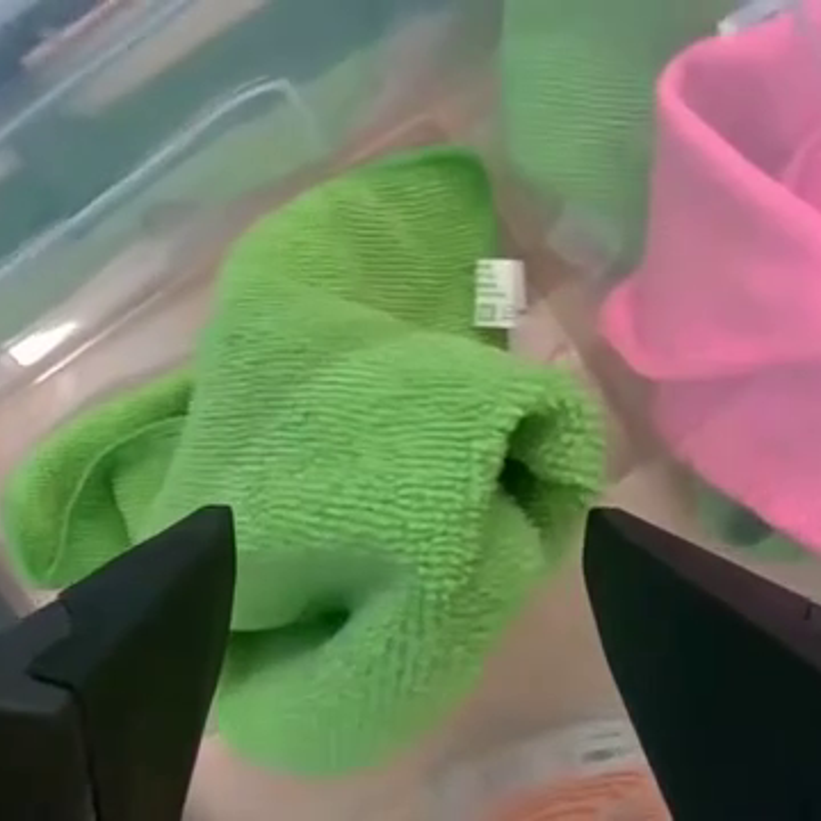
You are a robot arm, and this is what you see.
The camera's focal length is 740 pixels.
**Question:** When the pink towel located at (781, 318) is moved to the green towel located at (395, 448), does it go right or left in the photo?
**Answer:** left

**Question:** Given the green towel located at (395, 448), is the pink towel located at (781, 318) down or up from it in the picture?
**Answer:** up

